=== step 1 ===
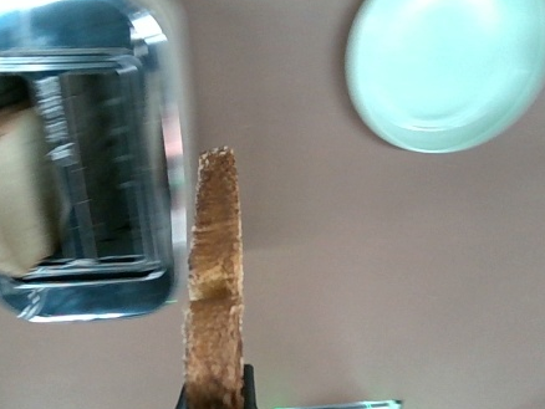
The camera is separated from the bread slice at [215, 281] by 13.4 centimeters.
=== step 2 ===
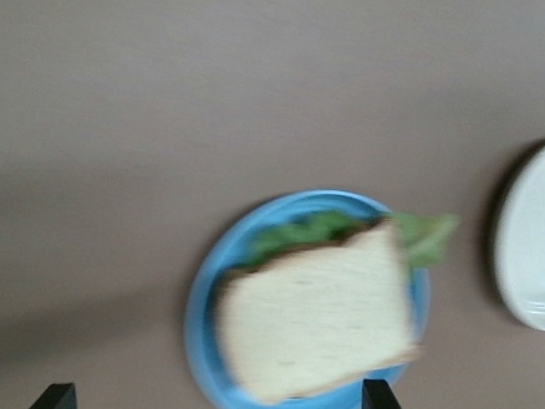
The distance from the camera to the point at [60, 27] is 30.3 centimeters.
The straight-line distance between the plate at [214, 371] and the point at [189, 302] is 6.1 centimeters.
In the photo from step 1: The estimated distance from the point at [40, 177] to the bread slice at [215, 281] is 23.3 centimeters.
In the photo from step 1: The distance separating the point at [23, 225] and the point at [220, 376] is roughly 24.5 centimeters.
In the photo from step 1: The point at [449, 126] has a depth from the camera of 51.7 centimeters.
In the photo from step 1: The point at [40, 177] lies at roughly 31.6 centimeters from the camera.
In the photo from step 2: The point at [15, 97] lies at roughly 30.0 centimeters from the camera.
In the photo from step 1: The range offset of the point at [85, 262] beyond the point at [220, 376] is 22.7 centimeters.
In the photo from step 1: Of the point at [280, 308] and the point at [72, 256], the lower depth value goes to the point at [72, 256].
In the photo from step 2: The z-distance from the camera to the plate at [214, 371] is 37.2 centimeters.
